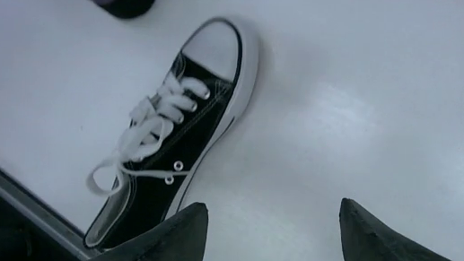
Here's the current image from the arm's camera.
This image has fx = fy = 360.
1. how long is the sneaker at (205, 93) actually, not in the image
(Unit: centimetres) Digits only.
24.8
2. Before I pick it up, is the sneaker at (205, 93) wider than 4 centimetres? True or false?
True
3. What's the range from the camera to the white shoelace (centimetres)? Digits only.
31.6
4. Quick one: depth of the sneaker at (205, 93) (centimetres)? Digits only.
32.3
